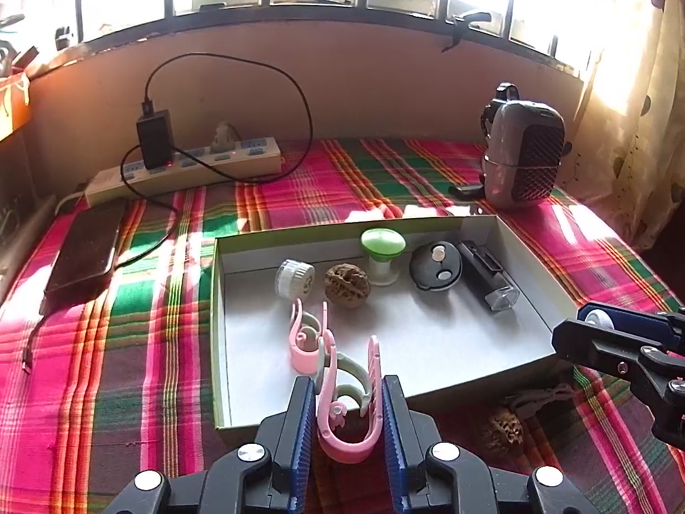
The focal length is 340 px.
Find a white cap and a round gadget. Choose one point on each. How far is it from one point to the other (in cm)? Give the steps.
White cap: at (294, 281), depth: about 21.8 cm
Round gadget: at (436, 263), depth: about 25.2 cm
Offset across the image: about 10.2 cm
Depth offset = 25.2 - 21.8 = 3.4 cm
Straight-line distance = sqrt(offset across the image^2 + depth offset^2) = sqrt(10.2^2 + 3.4^2) = 10.8 cm
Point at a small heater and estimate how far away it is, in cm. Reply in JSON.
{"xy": [526, 133], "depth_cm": 29.4}
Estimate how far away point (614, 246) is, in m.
0.348
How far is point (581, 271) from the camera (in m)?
0.298
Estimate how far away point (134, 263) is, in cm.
26.0
